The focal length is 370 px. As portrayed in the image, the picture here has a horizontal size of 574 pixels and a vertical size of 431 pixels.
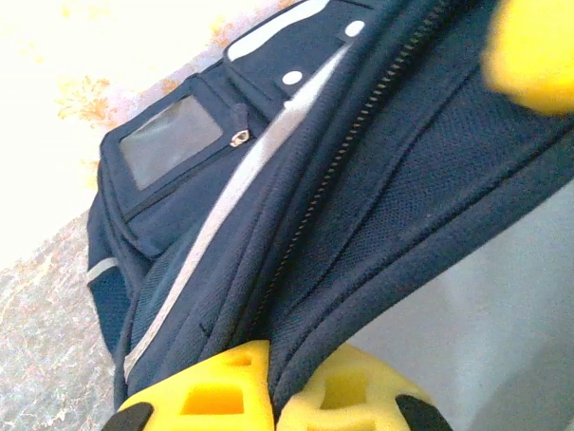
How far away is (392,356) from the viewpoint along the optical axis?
0.230 metres

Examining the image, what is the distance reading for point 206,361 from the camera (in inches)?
3.02

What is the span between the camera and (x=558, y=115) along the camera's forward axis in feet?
0.177

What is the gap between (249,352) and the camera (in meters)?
0.081

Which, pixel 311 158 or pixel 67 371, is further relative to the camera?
pixel 67 371

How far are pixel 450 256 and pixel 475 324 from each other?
0.620ft

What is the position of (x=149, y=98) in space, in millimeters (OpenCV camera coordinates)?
(-142, -121, 380)

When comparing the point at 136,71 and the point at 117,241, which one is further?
the point at 136,71

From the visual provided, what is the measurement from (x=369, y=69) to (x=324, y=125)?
0.044 feet

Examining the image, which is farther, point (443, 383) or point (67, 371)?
point (67, 371)

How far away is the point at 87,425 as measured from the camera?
289 millimetres

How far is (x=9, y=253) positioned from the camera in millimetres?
445

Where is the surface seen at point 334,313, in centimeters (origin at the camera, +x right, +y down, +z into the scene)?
(0.8, 1.7, 6.5)

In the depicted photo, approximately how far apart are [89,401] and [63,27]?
1.033 ft

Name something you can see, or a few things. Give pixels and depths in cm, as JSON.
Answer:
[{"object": "student bag", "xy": [407, 178], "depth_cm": 6.7}]

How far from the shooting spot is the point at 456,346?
0.217 m

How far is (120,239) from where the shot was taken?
0.831ft

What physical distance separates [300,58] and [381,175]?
0.263 m
